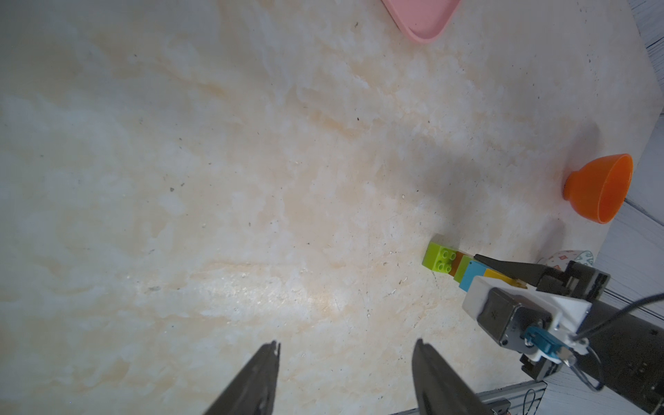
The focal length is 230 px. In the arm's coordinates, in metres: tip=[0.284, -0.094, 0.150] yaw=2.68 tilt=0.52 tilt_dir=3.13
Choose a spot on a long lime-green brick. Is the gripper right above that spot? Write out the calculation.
Long lime-green brick: at (440, 257)
Spot straight below the gripper: (270, 241)
Error right in the image ≈ 0.202 m
Error up in the image ≈ -0.046 m
Image right, in the arm's axes = (cos(yaw), sin(yaw)) = (cos(2.68), sin(2.68)) = (-0.895, 0.445)
Image up, in the arm's axes = (-sin(yaw), cos(yaw)) = (-0.445, -0.895)
Move = error right * image right + error up * image up = 0.202 * (-0.895, 0.445) + (-0.046) * (-0.445, -0.895) = (-0.160, 0.131) m
New position = tip + move = (0.284, -0.094) + (-0.160, 0.131) = (0.124, 0.037) m
Length of the move = sqrt((-0.160)^2 + 0.131^2) = 0.207 m
Lined up (within 0.02 m)? 0.207 >= 0.02, so no
